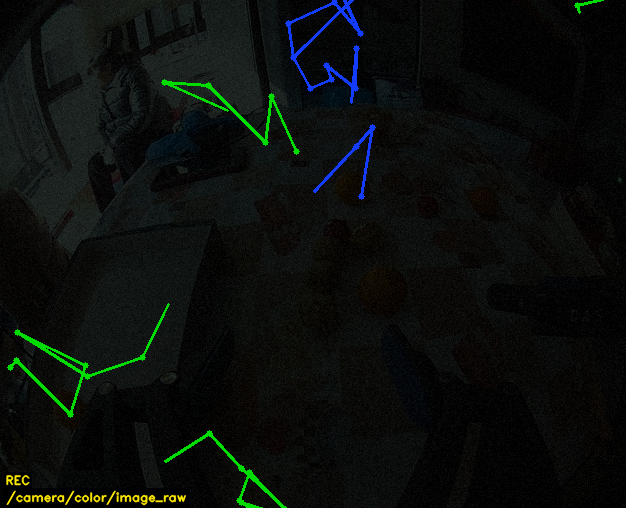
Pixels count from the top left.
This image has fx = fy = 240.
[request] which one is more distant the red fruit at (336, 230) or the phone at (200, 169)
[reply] phone
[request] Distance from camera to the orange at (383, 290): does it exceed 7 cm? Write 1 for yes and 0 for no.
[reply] 1
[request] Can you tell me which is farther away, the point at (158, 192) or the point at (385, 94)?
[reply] point at (385, 94)
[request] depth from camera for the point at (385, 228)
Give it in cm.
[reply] 22.7
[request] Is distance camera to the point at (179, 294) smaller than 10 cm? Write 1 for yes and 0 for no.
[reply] 0
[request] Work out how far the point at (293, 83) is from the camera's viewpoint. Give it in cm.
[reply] 122.9
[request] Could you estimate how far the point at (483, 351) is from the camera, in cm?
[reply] 14.4
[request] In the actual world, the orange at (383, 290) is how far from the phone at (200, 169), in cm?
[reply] 31.7
